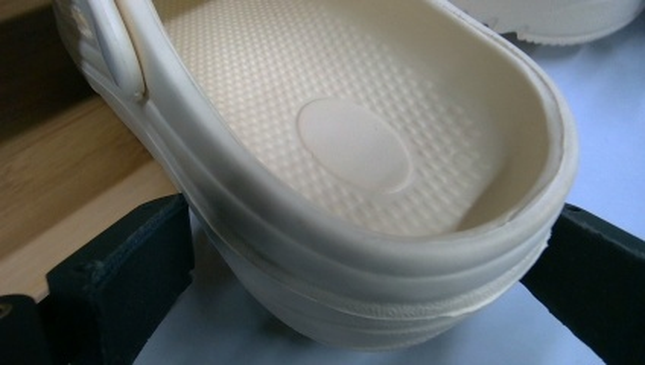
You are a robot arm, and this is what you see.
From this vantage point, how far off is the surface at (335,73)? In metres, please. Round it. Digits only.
0.14
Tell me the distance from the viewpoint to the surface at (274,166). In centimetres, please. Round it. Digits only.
11
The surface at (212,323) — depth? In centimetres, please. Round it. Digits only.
11
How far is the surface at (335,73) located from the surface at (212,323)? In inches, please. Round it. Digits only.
4
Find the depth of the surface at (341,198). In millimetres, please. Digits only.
101
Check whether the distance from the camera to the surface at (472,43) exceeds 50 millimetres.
Yes.
